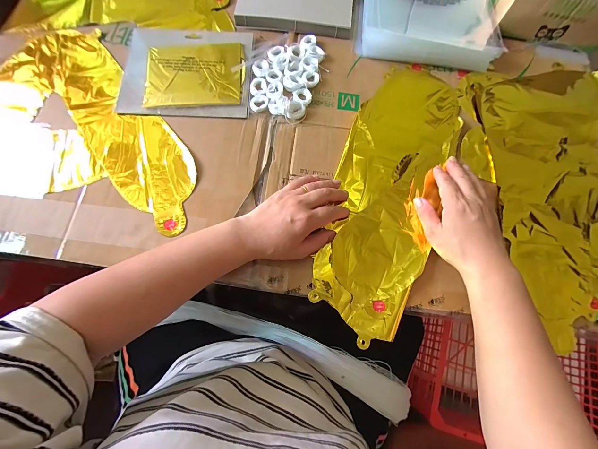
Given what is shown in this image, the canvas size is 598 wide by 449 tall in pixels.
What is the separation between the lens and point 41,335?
20.7 centimetres

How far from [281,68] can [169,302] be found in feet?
1.24

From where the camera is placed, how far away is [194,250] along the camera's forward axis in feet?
0.92

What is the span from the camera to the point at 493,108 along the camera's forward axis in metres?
0.41

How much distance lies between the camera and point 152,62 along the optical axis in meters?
0.42

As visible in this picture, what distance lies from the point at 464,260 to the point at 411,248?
0.06m

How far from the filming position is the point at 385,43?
435 millimetres

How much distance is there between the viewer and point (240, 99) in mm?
406

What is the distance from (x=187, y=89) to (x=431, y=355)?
71.0cm

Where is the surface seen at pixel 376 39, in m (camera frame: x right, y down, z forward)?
(0.127, -0.302, 0.432)

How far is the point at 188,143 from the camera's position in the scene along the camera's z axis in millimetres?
386

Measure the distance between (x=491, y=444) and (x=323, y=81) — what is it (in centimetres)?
49.8

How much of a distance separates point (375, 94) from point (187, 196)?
1.069ft

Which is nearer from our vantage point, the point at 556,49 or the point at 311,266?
the point at 311,266

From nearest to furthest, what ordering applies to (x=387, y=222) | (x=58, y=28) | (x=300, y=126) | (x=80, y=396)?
1. (x=80, y=396)
2. (x=387, y=222)
3. (x=300, y=126)
4. (x=58, y=28)

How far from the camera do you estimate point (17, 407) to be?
173 mm

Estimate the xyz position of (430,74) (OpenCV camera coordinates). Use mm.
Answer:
(217, -247, 436)

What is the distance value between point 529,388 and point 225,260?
312 millimetres

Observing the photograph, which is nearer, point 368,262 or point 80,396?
point 80,396

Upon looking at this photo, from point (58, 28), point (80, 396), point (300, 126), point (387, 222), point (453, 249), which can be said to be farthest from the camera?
point (58, 28)

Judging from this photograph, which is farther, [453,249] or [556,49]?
[556,49]

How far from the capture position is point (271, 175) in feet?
1.23

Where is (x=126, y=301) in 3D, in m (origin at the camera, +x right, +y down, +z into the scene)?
(-0.161, 0.072, 0.246)
